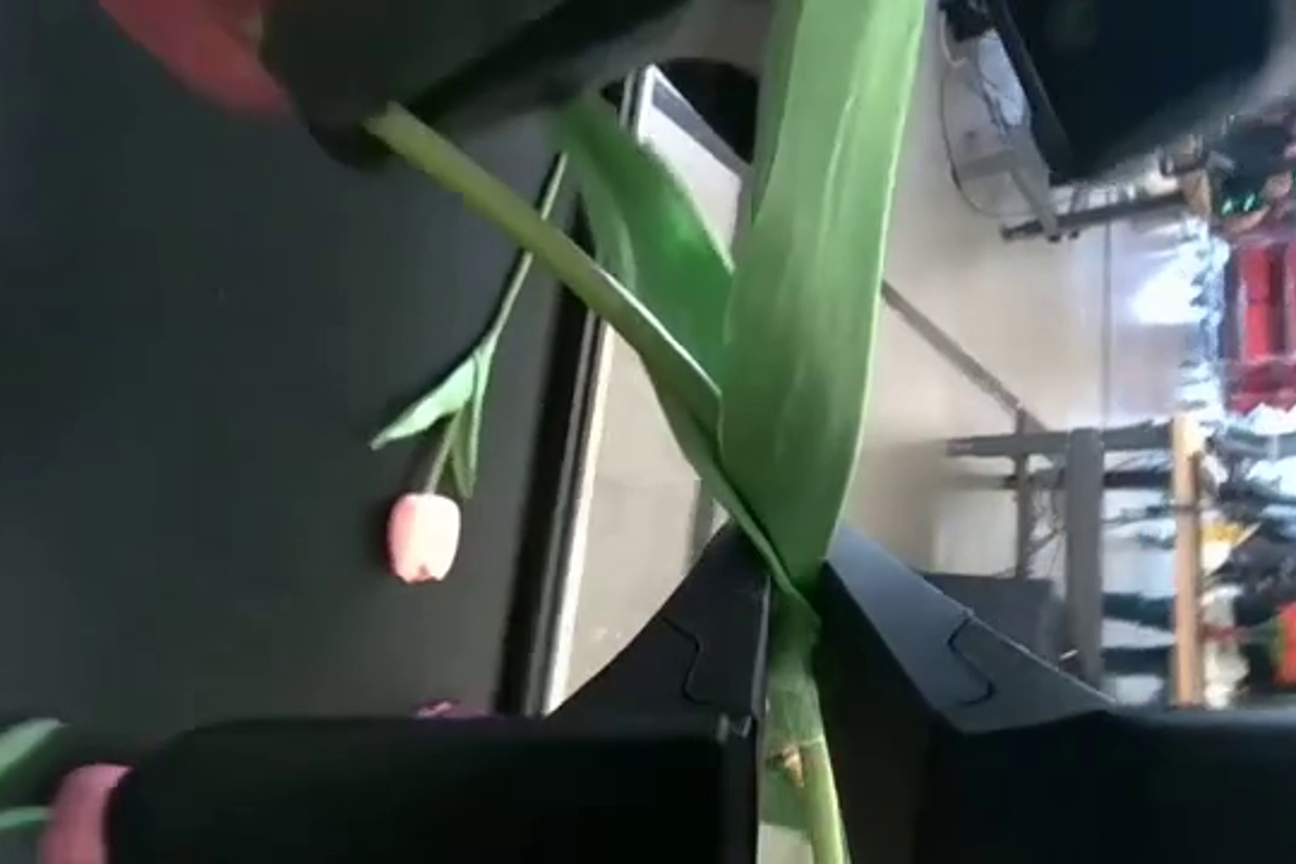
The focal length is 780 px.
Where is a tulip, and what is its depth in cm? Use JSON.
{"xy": [426, 514], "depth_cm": 43.1}
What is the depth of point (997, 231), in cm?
351.2
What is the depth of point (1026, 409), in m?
3.606
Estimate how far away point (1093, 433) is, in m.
2.709
